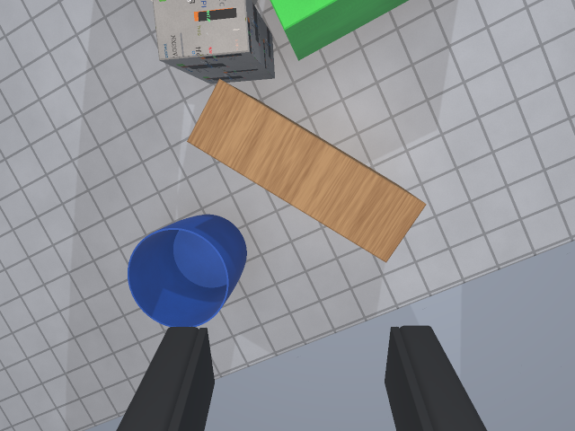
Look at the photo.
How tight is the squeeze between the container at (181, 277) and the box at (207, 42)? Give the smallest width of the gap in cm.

11.3 centimeters.

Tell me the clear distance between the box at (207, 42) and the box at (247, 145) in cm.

1.6 centimeters.

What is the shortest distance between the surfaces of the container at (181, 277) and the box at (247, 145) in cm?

6.1 centimeters.

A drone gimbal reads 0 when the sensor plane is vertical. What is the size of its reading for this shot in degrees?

78 degrees.

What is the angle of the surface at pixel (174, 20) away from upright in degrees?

90 degrees.

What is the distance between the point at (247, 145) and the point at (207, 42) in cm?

6.8 centimeters.

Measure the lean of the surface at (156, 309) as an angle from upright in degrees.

0 degrees.

